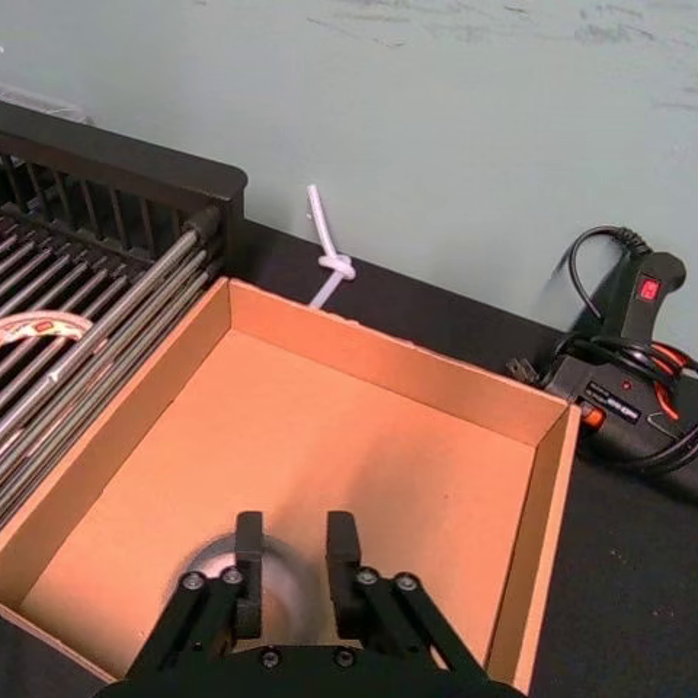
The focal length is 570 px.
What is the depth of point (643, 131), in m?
0.273
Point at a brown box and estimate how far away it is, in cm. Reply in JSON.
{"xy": [277, 407], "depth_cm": 31.6}
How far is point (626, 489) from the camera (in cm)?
28.4
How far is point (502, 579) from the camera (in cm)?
25.4
